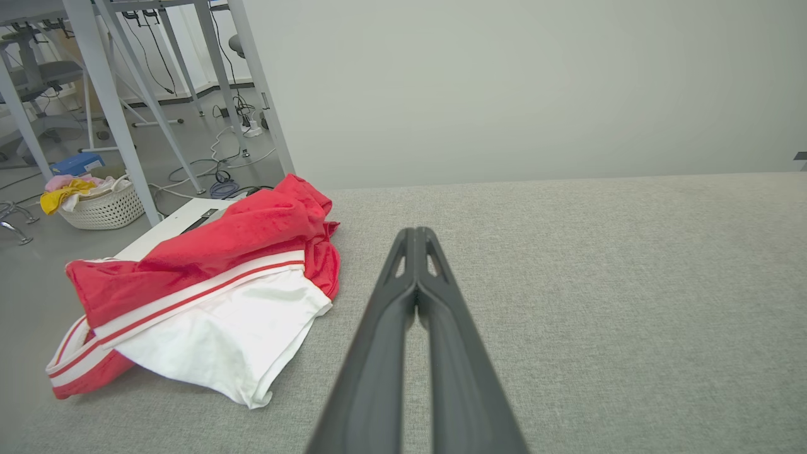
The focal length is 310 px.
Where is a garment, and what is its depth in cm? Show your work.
Location: (203, 311)
Edge pixels: (169, 239), (233, 400)
Apparent size = sqrt((233 - 169)^2 + (400 - 239)^2) = 173 px
Real size: about 13.7 cm
Depth = focal length * real size / apparent size = 310 * 13.7 / 173 = 24.5 cm
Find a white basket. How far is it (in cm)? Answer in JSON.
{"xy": [104, 213], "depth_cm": 103.5}
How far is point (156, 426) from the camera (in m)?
0.215
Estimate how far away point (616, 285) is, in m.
0.272
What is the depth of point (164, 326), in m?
0.226
